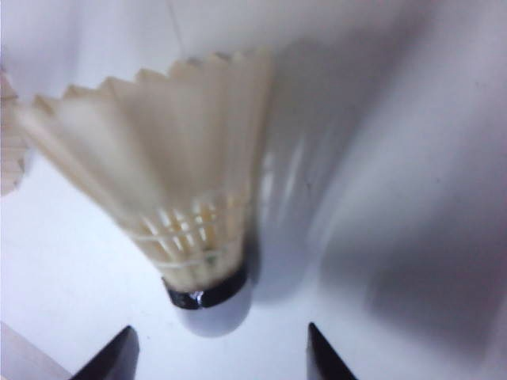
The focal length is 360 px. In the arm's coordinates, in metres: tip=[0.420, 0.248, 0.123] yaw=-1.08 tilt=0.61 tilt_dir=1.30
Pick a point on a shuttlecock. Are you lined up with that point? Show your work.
Shuttlecock: at (159, 146)
Where the gripper would land, going straight down: (262, 297)
Error right in the picture ≈ -0.017 m
Error up in the picture ≈ 0.048 m
Picture right, in the arm's axes = (cos(yaw), sin(yaw)) = (cos(-1.08), sin(-1.08)) = (0.471, -0.882)
Picture up, in the arm's axes = (-sin(yaw), cos(yaw)) = (0.882, 0.471)
Move = error right × picture right + error up × picture up = -0.017 × (0.471, -0.882) + 0.048 × (0.882, 0.471) = (0.034, 0.038) m
New position = tip + move = (0.420, 0.248) + (0.034, 0.038) = (0.454, 0.286) m
Distance to move = √(0.034² + 0.038²) = 0.051 m
Lined up (within 0.02 m)? 0.051 ≥ 0.02, so no
